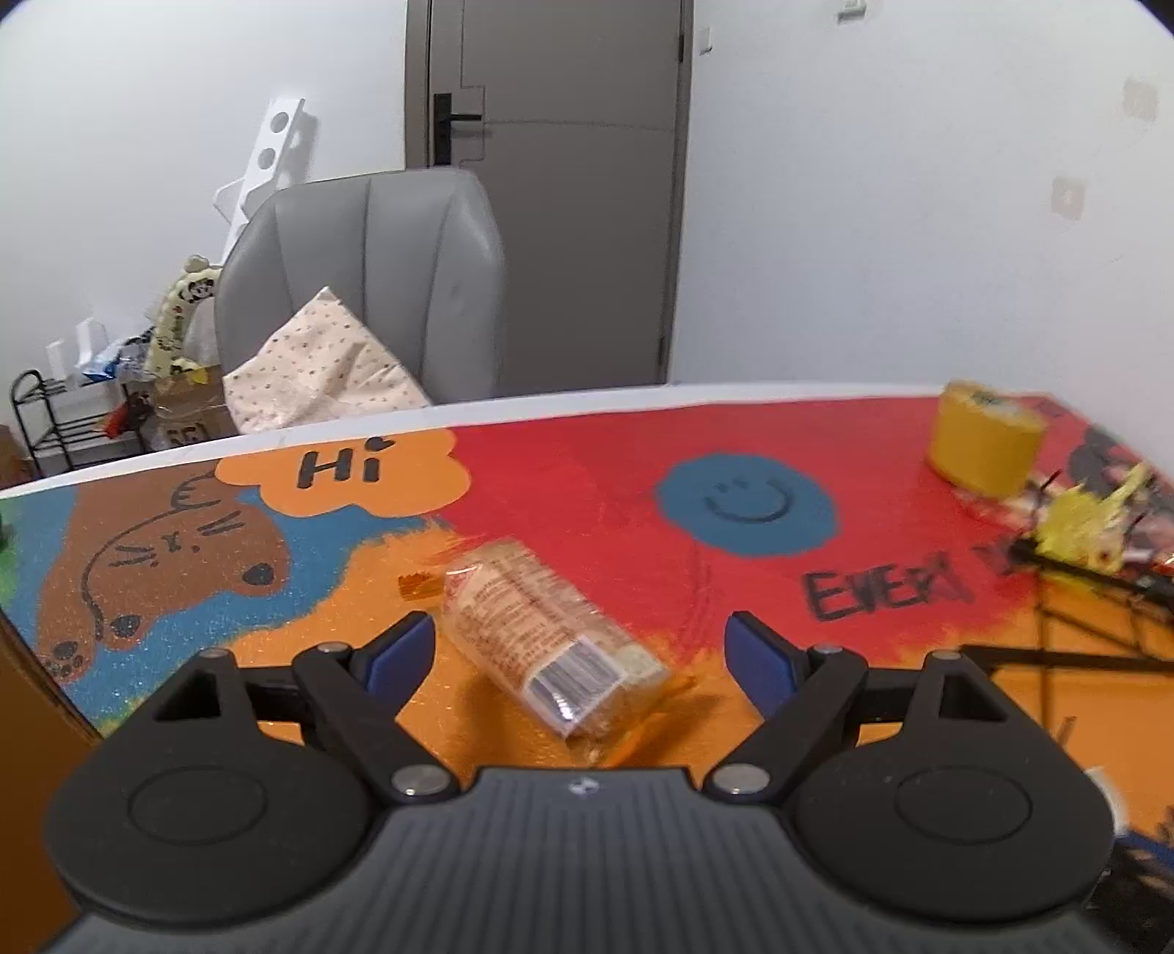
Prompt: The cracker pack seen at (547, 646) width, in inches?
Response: 1.6

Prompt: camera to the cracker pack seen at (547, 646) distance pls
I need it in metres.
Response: 0.154

